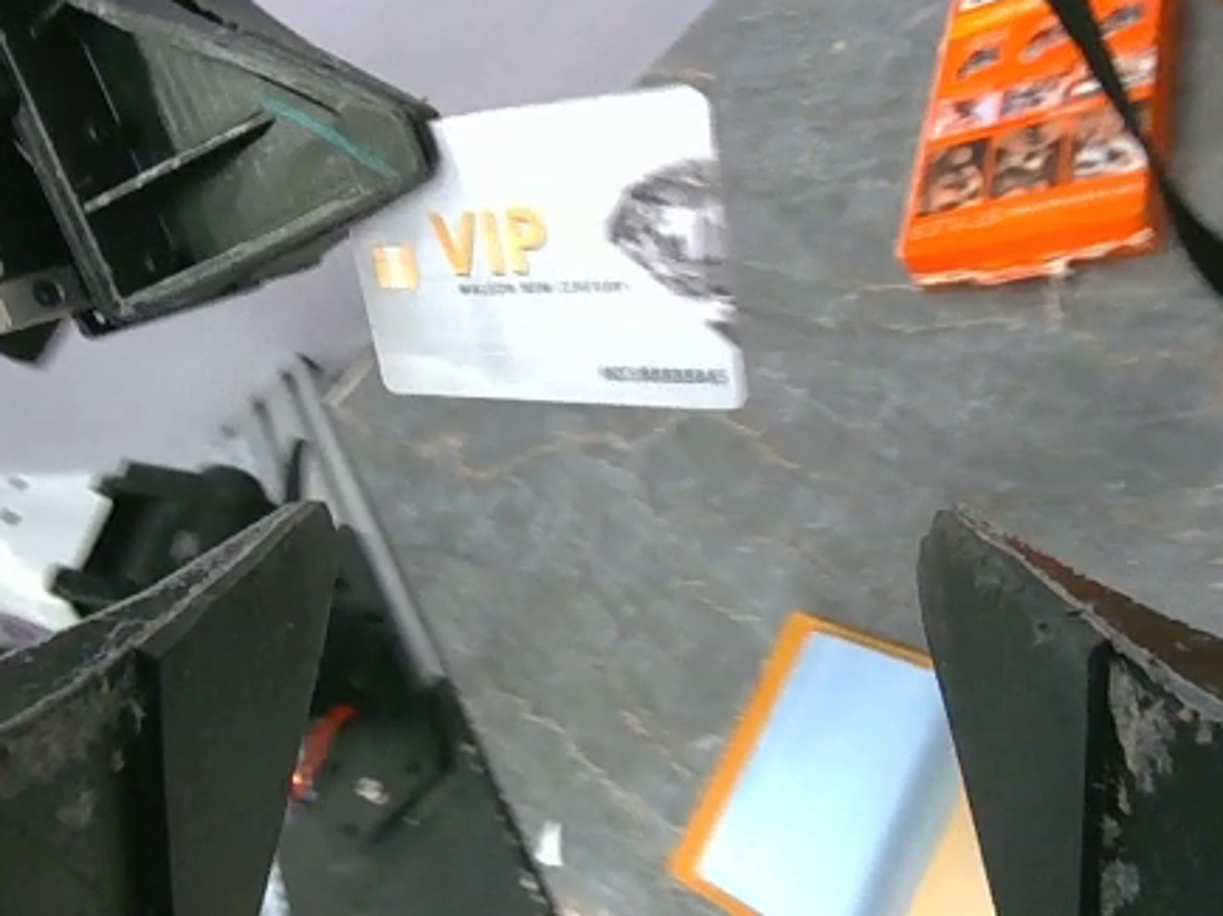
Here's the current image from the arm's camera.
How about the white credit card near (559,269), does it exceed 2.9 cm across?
yes

